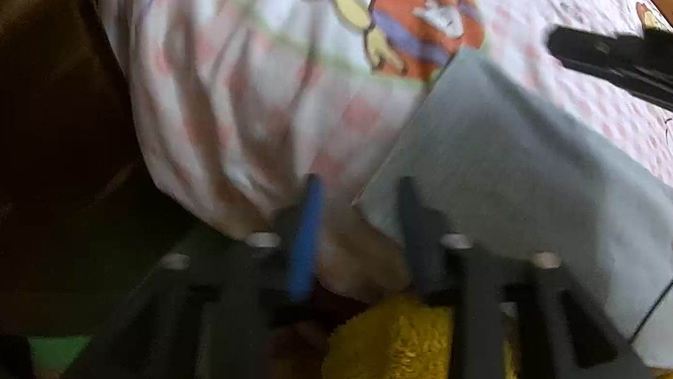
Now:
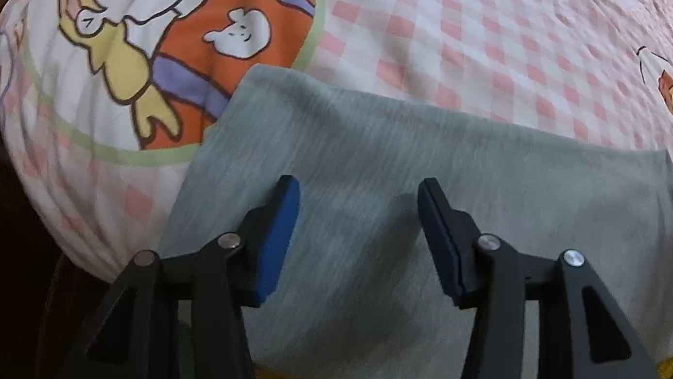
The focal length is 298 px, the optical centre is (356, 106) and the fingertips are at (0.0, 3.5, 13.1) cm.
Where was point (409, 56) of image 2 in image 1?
[539, 73]
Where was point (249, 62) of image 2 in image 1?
[455, 40]
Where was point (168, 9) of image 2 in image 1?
out of view
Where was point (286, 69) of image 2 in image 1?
[483, 56]
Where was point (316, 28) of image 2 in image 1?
[486, 35]
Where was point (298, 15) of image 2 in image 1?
[473, 22]
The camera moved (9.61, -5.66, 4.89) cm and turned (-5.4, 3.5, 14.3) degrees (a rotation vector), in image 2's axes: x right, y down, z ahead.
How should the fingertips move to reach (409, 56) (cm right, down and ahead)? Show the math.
Same point in image 1: (539, 73)
Lens distortion: too large to triangulate
Estimated depth ≈ 17.1 cm
Right of the camera = (x - centre x) × depth / focal length = (409 - 356) × 17.1 / 298 = 3.0 cm
Down from the camera = (y - centre y) × depth / focal length = (56 - 106) × 17.1 / 298 = -2.9 cm
From the fingertips = (right, down, depth) - fingertips = (3.0, -2.9, 17.1) - (0.0, 3.5, 13.1) = (3.0, -6.4, 4.0) cm
Is that point where the fingertips would close? no
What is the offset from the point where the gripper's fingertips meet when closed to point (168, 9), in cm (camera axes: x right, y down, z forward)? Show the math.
Same point in image 1: out of view, so can't triangulate
Estimated depth ≈ 16.1 cm
Right of the camera ≈ -12.4 cm
Down from the camera ≈ -6.4 cm
From the fingertips = (right, down, depth) - fingertips = (-12.4, -6.4, 16.1) - (0.0, 3.5, 13.1) = (-12.4, -9.9, 3.0) cm
Is that point where the fingertips would close? no
